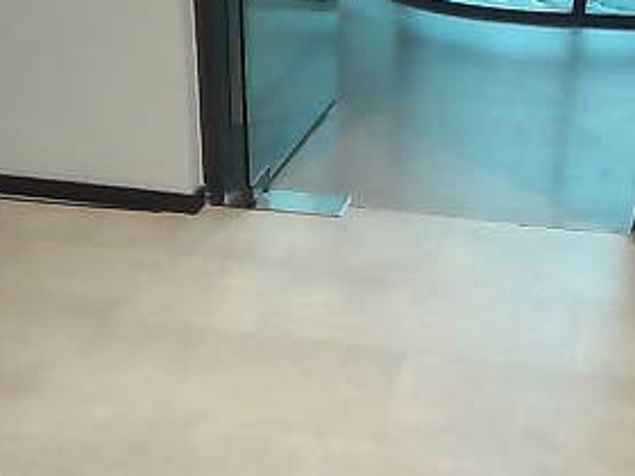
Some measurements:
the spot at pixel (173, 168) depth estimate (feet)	8.3
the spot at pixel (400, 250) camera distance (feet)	7.7
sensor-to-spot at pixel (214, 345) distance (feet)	6.4
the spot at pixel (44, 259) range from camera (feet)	7.5
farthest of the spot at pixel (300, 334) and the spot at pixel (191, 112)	spot at pixel (191, 112)
